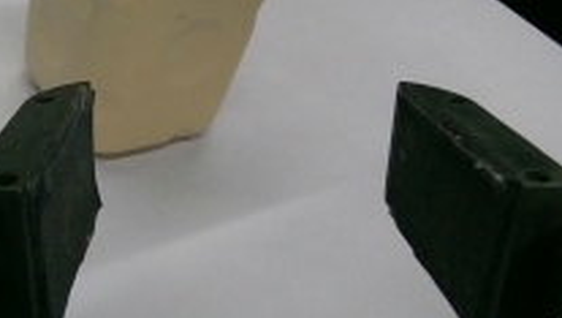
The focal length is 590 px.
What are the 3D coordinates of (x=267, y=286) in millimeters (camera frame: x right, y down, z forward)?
(-6, 53, 252)

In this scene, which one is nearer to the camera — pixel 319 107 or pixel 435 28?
pixel 319 107

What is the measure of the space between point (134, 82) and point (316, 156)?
0.12m

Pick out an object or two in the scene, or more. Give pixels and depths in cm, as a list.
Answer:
- cup [153, 6]: 21.0 cm

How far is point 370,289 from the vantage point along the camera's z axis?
0.27 meters

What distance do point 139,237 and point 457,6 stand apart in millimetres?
422

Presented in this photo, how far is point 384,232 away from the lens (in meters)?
0.30

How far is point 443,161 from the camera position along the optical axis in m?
0.10

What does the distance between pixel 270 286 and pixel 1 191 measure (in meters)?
0.19

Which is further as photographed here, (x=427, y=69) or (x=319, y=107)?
(x=427, y=69)

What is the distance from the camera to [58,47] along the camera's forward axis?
0.24 m

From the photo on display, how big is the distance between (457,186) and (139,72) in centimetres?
16.6

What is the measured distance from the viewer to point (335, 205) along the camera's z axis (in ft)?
1.00

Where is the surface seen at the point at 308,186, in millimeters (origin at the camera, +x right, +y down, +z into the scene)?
(13, 14, 307)

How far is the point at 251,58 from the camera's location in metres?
0.37

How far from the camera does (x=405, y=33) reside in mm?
476

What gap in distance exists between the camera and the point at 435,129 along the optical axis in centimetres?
9.6

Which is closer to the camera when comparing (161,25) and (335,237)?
(161,25)
